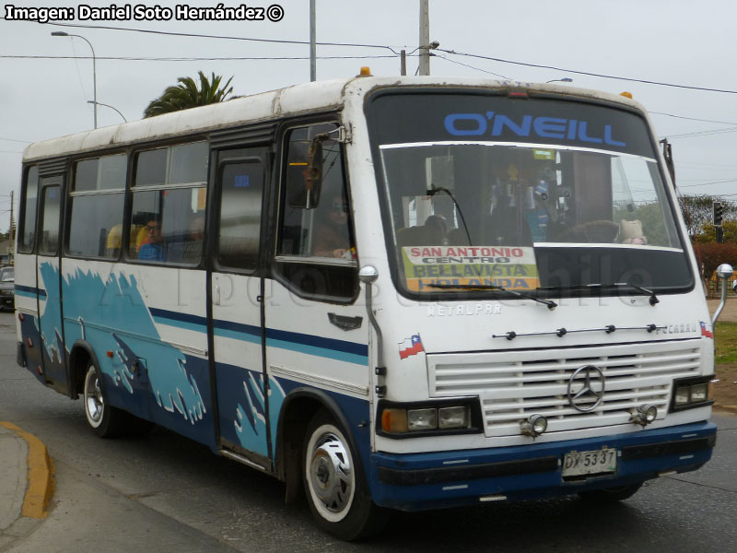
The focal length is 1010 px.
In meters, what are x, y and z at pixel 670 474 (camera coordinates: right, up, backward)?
(1.72, -1.13, -5.76)

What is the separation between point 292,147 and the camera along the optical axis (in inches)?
243

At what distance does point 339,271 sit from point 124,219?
3.62m

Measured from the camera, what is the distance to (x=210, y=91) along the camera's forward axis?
3325cm

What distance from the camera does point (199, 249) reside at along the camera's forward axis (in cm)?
723

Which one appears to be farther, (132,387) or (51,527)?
(132,387)

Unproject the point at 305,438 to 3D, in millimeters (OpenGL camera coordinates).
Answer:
(-383, -980, -6109)

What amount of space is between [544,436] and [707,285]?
29366mm

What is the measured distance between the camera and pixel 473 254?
552 cm

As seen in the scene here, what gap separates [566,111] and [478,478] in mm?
2308

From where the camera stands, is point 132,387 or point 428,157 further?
point 132,387

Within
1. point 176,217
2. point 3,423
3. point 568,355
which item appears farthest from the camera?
point 3,423

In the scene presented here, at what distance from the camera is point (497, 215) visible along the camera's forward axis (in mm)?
5672

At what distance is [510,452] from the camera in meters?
5.22

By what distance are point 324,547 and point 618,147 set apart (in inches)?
118

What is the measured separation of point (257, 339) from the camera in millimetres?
6438

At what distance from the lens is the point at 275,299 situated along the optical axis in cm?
623

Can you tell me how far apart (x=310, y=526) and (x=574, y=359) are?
199 centimetres

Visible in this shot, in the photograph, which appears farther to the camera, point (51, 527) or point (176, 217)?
point (176, 217)

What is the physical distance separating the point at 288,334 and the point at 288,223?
683mm

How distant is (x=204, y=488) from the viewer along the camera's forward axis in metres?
7.44

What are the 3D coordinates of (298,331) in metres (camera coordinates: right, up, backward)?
(-0.41, -0.33, -5.98)

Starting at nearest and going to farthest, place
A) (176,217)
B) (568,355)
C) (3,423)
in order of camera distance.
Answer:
1. (568,355)
2. (176,217)
3. (3,423)
